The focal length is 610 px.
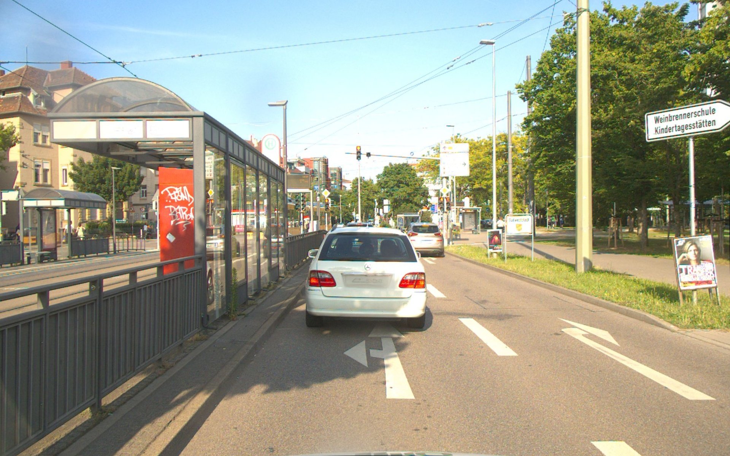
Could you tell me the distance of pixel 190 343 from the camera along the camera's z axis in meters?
6.97

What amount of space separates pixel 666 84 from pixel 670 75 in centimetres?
52

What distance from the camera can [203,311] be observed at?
731 cm

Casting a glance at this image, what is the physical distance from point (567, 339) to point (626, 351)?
3.18 ft

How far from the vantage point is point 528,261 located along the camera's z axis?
21645mm

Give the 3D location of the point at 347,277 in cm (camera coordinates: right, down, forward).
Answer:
(-31, 68, 815)

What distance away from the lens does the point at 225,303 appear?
28.3 ft

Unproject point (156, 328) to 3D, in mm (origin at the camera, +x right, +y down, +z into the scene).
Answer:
(-1956, 910, 5608)

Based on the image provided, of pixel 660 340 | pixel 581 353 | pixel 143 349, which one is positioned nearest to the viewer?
pixel 143 349

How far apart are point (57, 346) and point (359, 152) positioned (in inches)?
1357

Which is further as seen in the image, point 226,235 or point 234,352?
point 226,235

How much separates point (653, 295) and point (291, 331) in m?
7.20

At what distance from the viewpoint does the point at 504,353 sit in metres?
7.54

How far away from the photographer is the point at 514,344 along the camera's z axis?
8.07 m

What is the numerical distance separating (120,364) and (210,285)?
344cm

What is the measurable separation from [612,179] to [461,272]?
11265 millimetres

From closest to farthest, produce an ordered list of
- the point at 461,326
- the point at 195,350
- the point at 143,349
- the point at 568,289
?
1. the point at 143,349
2. the point at 195,350
3. the point at 461,326
4. the point at 568,289

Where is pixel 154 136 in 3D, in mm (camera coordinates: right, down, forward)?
(-2592, -998, 7351)

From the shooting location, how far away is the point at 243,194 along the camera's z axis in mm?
9881

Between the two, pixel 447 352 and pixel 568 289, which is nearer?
pixel 447 352

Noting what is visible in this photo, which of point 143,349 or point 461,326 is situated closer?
point 143,349

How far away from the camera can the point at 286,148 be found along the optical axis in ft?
57.0

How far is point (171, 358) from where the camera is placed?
6187 mm
